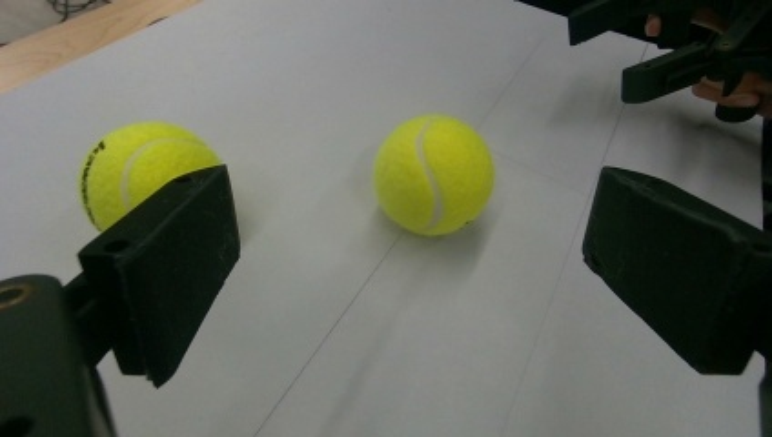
depth of the tennis ball at (432, 168)
Options: 0.192 metres | 0.468 metres | 0.300 metres | 0.123 metres
=> 0.192 metres
What's the tennis ball at (432, 168)'s width?
Options: 0.128 metres | 0.063 metres
=> 0.063 metres
